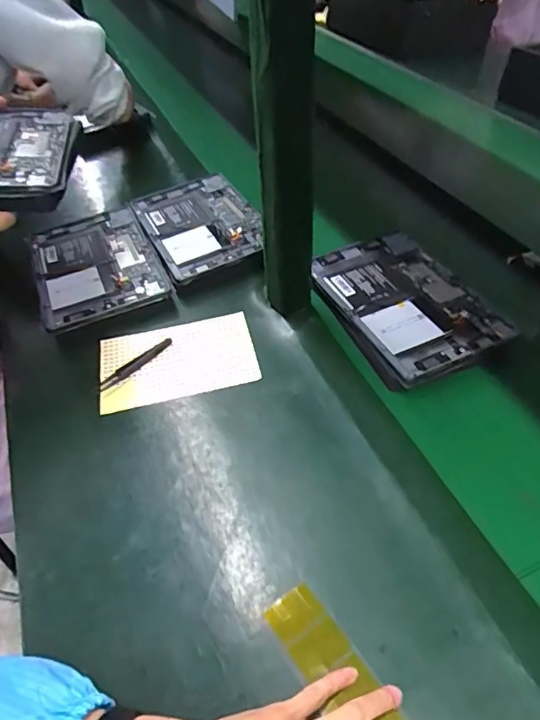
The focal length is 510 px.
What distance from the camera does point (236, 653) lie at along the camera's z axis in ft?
1.326

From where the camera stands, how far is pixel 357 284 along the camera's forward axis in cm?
67.9

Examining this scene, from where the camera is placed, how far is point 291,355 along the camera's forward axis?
0.610m

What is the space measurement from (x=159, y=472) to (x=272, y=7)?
43.1cm

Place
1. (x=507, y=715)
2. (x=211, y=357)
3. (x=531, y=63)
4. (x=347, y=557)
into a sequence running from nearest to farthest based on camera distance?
(x=507, y=715)
(x=347, y=557)
(x=211, y=357)
(x=531, y=63)

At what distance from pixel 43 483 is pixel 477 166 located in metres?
1.525

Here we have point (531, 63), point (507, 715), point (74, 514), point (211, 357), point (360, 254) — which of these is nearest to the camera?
point (507, 715)

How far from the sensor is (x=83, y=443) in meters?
0.575

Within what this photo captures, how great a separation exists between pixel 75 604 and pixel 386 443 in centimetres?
32.4

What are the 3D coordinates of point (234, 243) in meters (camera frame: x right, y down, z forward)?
(-0.053, -0.172, 0.756)

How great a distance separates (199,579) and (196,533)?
4.4 centimetres

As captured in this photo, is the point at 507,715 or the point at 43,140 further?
the point at 43,140

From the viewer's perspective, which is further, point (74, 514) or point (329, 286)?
point (329, 286)

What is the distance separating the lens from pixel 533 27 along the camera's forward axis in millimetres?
1522

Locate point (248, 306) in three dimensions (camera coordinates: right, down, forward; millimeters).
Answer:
(-28, -72, 687)

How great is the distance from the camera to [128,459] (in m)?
0.547

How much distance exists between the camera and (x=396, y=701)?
0.369 m

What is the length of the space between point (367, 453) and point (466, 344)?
0.179 m

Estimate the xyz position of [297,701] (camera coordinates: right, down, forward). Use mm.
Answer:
(19, 236, 355)

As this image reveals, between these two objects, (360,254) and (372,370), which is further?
(360,254)

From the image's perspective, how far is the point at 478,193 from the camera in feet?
5.438

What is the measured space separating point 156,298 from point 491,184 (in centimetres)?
135.1

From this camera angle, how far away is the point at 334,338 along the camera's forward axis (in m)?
0.617
